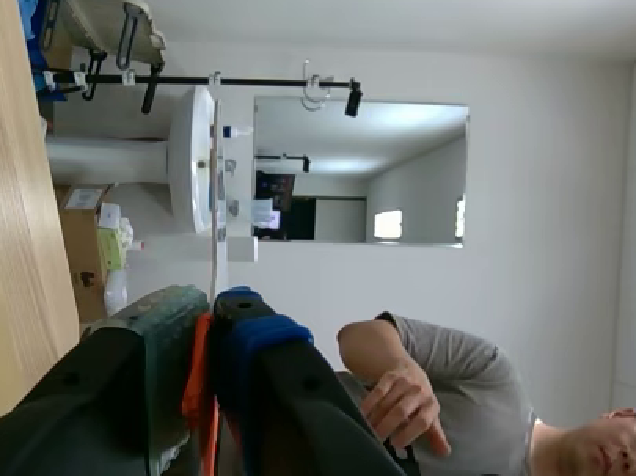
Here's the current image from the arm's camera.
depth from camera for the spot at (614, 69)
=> ~2.62 m
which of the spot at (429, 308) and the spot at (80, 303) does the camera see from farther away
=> The spot at (429, 308)
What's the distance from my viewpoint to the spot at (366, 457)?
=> ~0.07 m
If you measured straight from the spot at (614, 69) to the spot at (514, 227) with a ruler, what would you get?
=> ~0.74 m
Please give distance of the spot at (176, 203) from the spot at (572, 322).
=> ~1.70 m
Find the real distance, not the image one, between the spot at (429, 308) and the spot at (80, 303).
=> ~1.39 m
